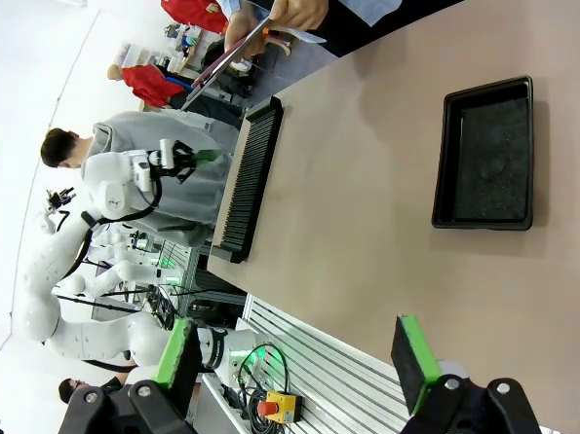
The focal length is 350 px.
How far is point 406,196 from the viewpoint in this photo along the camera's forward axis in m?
0.510

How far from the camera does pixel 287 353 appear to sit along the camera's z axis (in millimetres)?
937

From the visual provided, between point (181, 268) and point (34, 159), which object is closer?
point (181, 268)

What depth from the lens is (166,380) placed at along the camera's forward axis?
0.107 m

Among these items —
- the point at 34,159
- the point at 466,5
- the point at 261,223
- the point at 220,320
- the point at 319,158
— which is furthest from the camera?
the point at 34,159

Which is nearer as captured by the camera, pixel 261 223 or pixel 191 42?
pixel 261 223

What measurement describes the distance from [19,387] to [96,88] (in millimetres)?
4452

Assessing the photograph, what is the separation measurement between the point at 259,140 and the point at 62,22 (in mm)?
5416

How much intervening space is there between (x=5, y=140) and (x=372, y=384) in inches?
220.21

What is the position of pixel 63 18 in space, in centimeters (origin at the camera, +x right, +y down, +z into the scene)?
(-354.1, -318.0, 406.5)

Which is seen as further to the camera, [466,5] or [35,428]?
[35,428]

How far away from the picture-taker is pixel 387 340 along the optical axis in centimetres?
47.1

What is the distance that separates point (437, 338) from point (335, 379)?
0.417 metres

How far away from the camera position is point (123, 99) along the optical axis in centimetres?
474.4

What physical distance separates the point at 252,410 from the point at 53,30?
5863 mm

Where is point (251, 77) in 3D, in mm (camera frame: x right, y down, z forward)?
(-476, -1775, 4193)

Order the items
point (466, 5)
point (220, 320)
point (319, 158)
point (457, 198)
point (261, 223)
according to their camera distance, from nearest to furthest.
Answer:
point (457, 198) → point (466, 5) → point (319, 158) → point (261, 223) → point (220, 320)

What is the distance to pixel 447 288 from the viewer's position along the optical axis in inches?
16.06

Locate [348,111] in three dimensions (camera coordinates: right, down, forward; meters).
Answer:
(0.122, -0.220, 0.700)

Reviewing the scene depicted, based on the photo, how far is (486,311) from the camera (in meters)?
0.351

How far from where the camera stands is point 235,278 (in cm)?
98.6

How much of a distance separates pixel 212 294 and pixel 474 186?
1930 millimetres

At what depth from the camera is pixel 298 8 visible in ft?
1.723
